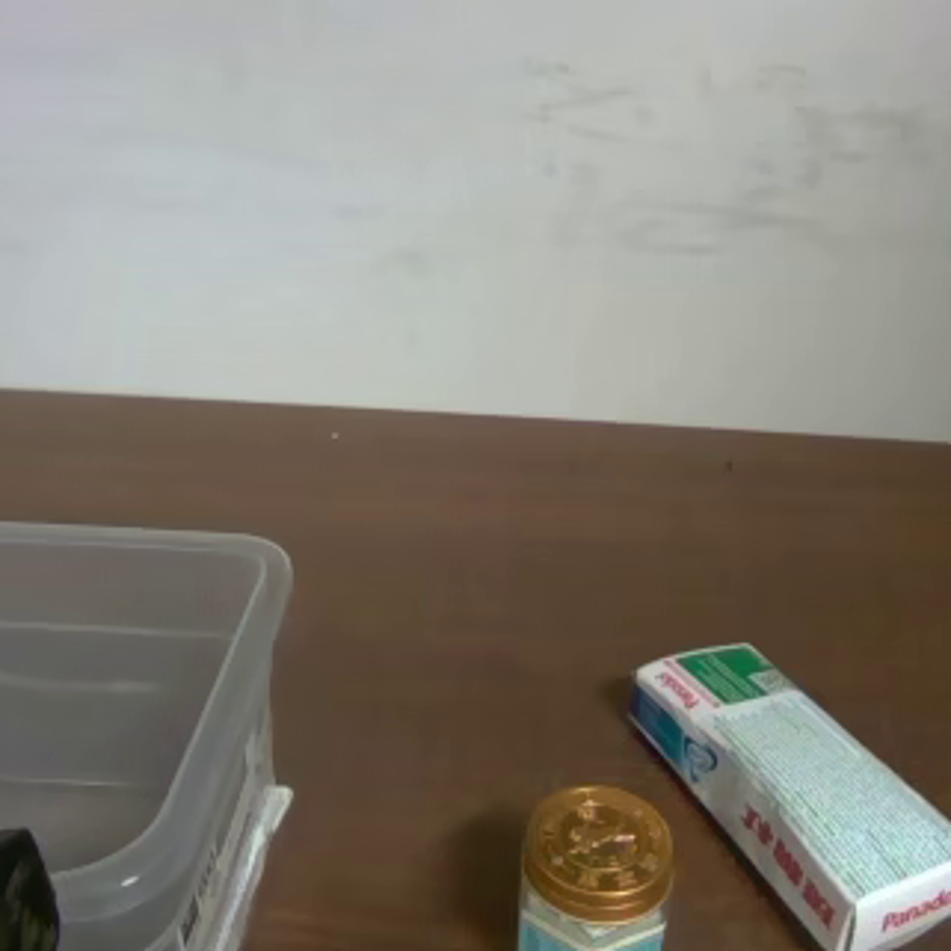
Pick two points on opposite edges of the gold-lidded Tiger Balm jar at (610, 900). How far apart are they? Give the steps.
Actual span: about 3.7 cm
Endpoints: (523, 896), (665, 904)
Span in pixels = sqrt((665 - 523)^2 + (904 - 896)^2) = 142 px
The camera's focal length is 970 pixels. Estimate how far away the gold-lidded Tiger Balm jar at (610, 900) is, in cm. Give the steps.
Depth = focal length * actual span / span in pixels = 970 * 3.7 / 142 = 25.3 cm
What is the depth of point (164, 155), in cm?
55.3
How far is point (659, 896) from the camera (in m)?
0.247
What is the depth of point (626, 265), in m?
0.574
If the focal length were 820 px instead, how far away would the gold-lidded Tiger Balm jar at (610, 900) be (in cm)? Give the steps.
Depth = focal length * actual span / span in pixels = 820 * 3.7 / 142 = 21.4 cm
